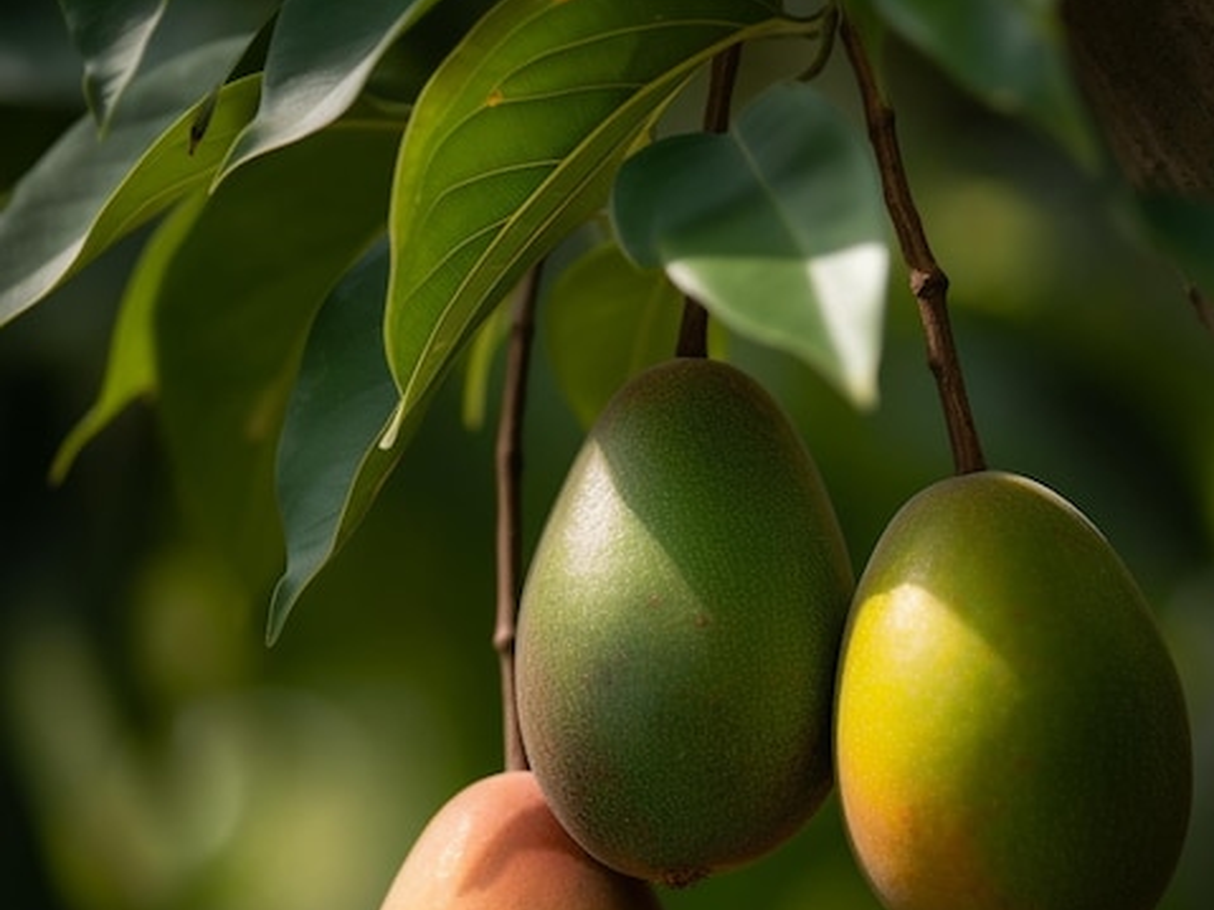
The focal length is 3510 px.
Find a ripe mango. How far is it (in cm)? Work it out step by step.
Position in the image: (685, 629)
Edges: (670, 883), (700, 361)
Span in pixels = √((700 - 670)² + (883 - 361)²) = 523 px
Real span ≈ 10.4 cm
Distance = focal length · real span / span in pixels = 3510 · 10.4 / 523 = 69.8 cm
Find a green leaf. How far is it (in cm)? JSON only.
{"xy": [548, 122], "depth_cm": 67.9}
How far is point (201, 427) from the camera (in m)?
0.886
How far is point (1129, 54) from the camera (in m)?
0.688
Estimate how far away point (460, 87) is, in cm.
67.5
